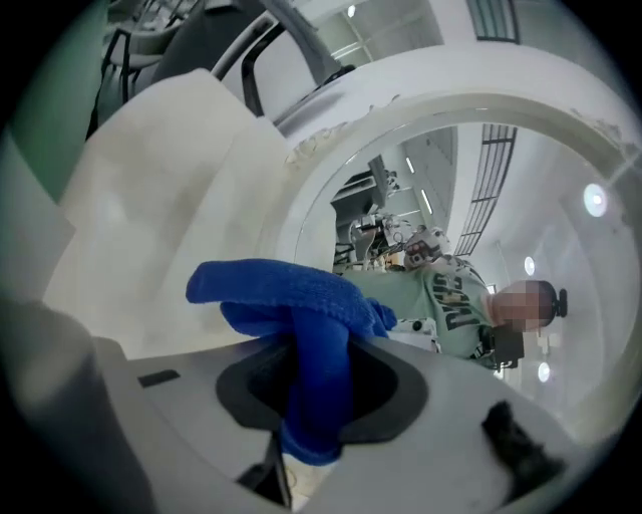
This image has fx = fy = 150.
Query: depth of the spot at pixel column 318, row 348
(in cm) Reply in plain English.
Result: The spot at pixel column 318, row 348 lies at roughly 7.5 centimetres from the camera.
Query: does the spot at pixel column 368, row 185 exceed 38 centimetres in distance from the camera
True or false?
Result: true
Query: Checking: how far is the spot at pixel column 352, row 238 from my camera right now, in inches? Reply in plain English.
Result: The spot at pixel column 352, row 238 lies at roughly 58.0 inches from the camera.
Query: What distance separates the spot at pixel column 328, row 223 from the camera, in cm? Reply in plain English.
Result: The distance from the camera to the spot at pixel column 328, row 223 is 77.1 centimetres.
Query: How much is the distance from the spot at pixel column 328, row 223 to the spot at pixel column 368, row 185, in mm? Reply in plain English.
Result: The real-world distance between the spot at pixel column 328, row 223 and the spot at pixel column 368, row 185 is approximately 351 millimetres.
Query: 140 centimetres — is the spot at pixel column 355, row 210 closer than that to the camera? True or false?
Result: true
